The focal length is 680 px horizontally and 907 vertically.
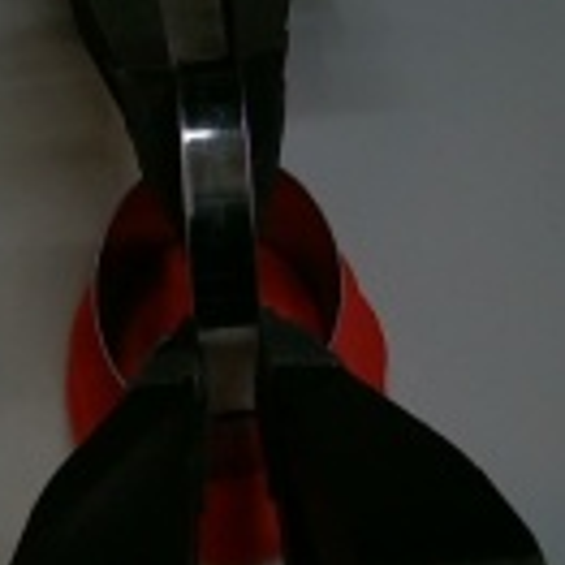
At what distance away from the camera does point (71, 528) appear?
78 millimetres

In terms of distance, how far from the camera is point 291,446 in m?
0.104

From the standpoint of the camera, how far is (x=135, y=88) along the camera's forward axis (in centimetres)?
14.8

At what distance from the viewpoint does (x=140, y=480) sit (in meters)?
0.090

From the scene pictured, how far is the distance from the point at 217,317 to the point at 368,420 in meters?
0.032

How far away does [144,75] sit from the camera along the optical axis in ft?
0.488

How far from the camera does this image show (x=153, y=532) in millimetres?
79

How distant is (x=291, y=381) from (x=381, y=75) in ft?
0.502

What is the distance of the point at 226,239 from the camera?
12.2cm

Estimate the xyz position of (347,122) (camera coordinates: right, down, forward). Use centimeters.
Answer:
(2.2, -4.2, 24.3)

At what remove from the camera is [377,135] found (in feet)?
0.795

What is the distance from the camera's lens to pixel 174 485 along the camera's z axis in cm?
8.9

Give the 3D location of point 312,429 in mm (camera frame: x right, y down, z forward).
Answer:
(4, 17, 104)

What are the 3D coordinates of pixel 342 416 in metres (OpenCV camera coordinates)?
(0.009, 0.016, 0.108)

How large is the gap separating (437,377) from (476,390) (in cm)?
1.1
